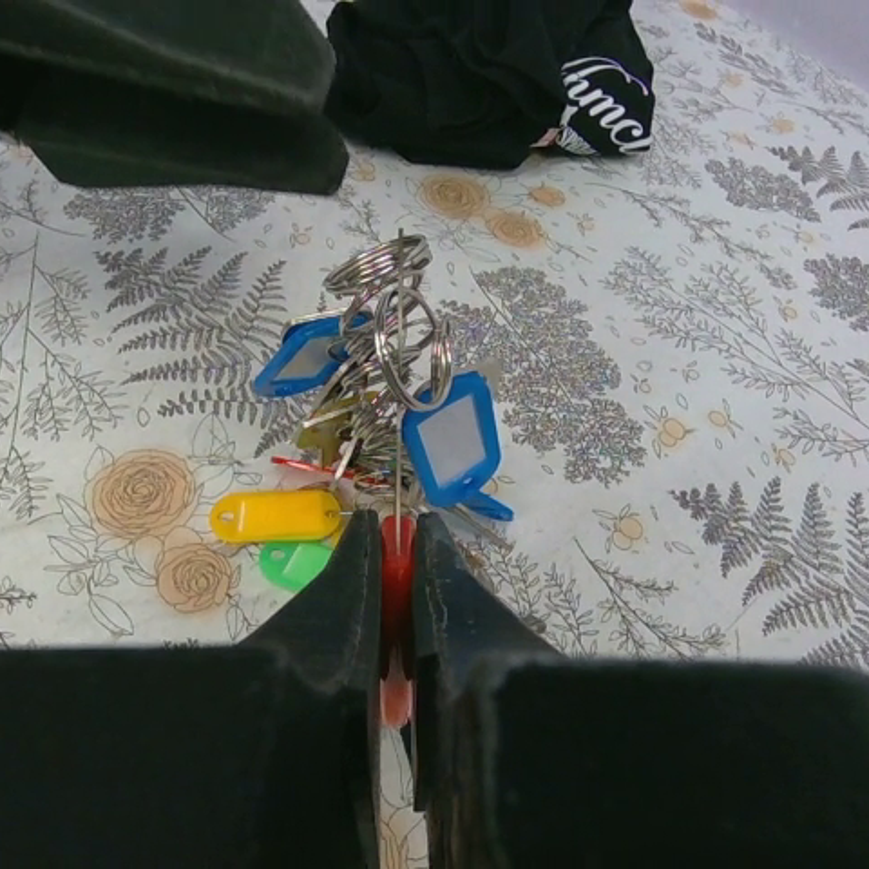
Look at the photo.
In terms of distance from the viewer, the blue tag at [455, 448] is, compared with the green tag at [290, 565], closer.
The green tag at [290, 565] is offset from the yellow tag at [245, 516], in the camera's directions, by 0.016 metres right, 0.018 metres down and 0.000 metres forward.
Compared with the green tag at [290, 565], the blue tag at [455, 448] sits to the right in the photo.
